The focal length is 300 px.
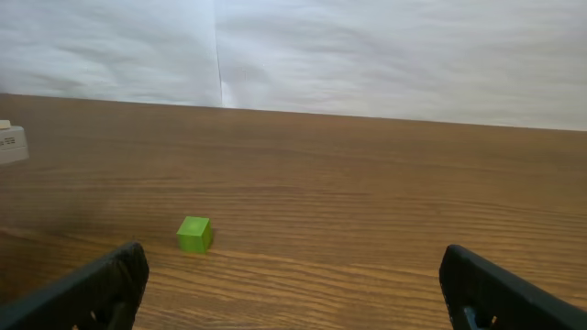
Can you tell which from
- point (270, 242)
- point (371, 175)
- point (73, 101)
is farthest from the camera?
point (73, 101)

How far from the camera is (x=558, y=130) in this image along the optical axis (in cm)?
59.1

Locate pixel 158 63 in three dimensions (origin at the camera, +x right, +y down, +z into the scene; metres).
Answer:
(-0.280, -0.219, 0.626)

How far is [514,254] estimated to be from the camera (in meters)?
0.323

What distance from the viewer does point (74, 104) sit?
66.0cm

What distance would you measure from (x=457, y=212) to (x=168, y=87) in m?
0.599

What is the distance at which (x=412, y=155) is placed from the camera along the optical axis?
0.501 meters

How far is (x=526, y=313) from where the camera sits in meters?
0.065

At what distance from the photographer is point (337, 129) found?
0.579m

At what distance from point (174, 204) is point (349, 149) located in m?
0.291

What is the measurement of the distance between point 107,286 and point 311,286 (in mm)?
231

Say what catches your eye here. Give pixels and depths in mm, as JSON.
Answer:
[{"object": "white wall", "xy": [385, 55], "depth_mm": 564}]

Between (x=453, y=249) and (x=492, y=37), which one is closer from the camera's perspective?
(x=453, y=249)

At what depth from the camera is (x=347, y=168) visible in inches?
18.28

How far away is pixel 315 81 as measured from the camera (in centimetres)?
60.8

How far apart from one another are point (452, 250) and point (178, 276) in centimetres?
26.7

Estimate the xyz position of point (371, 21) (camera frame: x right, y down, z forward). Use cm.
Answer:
(14.3, -26.3, 53.6)

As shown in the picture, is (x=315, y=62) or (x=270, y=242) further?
(x=315, y=62)
